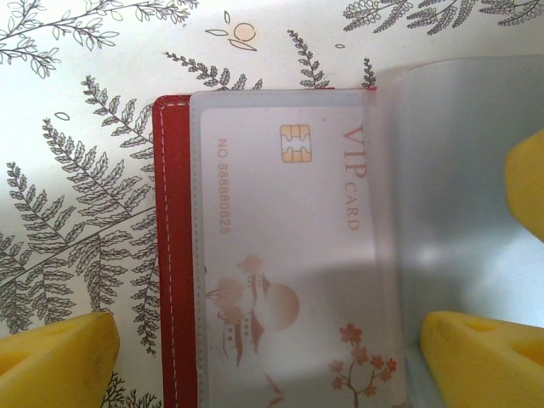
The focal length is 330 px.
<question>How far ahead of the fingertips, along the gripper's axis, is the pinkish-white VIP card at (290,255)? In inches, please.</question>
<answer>approximately 0.3 in</answer>
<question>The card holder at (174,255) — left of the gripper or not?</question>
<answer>yes</answer>
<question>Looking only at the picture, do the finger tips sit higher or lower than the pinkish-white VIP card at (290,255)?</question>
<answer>lower</answer>
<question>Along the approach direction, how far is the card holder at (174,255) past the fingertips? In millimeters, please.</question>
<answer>approximately 10 mm</answer>
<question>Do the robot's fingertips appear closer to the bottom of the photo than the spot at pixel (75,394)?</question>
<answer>no</answer>
